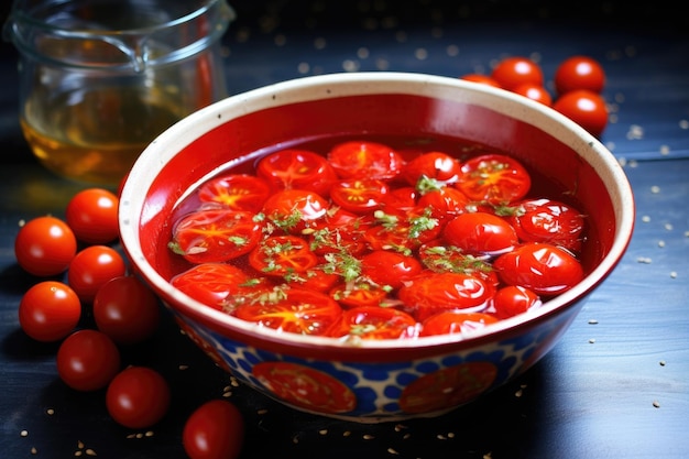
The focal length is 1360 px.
Operator: What length does the cherry tomato at (292, 312) have?
(A) 5.9 cm
(B) 4.1 cm
Robot: (B)
Operator: Tell me how long the red cherry tomato at (216, 235) is, end to end.
(A) 6.5 cm
(B) 3.8 cm
Robot: (B)
